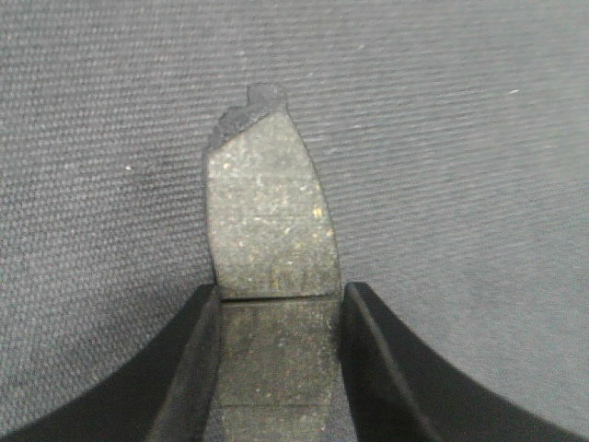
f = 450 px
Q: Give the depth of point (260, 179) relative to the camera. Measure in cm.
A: Maybe 11.9 cm.
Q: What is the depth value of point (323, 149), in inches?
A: It's 6.9 in away.
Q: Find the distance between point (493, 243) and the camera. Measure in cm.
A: Its depth is about 19.9 cm.
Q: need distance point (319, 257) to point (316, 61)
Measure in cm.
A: Close to 9.0 cm.
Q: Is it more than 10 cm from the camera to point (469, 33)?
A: yes
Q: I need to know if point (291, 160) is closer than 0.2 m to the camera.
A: yes
